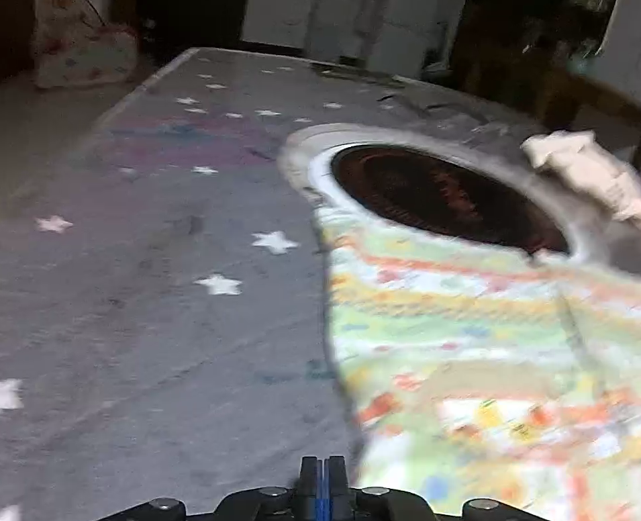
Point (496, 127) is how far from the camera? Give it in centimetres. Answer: approx. 77.0 cm
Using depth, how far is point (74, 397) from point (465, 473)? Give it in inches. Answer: approx. 6.2 in
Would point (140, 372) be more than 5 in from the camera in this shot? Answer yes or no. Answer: yes
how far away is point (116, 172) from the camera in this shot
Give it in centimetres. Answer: approx. 36.4 cm
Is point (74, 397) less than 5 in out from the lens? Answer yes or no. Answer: no
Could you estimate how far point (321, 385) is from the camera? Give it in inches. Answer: approx. 8.3 in
